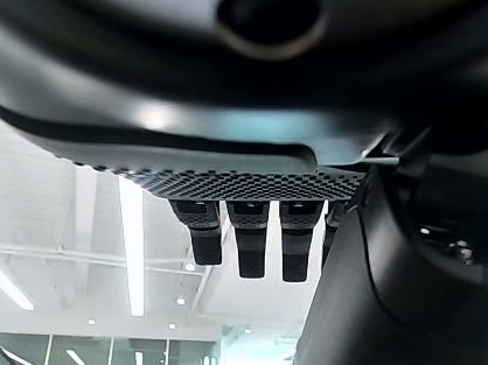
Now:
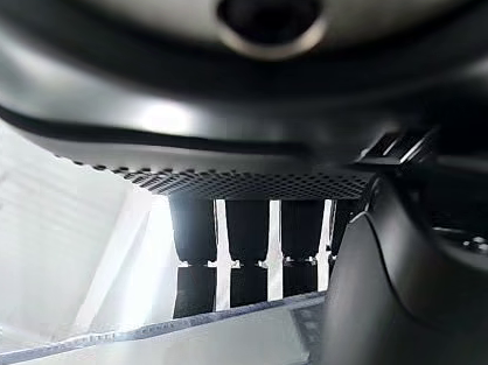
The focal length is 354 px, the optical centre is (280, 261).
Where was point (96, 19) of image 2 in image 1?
on the gripper
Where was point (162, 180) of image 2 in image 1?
on the gripper
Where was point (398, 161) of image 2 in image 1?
on the gripper
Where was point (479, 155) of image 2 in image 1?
on the gripper
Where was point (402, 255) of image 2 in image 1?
moved
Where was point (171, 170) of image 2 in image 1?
on the gripper
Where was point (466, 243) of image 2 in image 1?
on the gripper
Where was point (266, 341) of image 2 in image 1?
out of view
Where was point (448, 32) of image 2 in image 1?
on the gripper
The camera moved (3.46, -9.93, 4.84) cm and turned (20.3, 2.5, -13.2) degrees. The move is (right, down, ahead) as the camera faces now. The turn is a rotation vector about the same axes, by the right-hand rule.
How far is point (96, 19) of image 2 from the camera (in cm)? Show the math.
In image 1: it moves with the camera, so can't triangulate
Depth ≈ 4.3 cm
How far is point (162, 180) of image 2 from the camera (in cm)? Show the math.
In image 1: it moves with the camera, so can't triangulate
Depth ≈ 8.3 cm
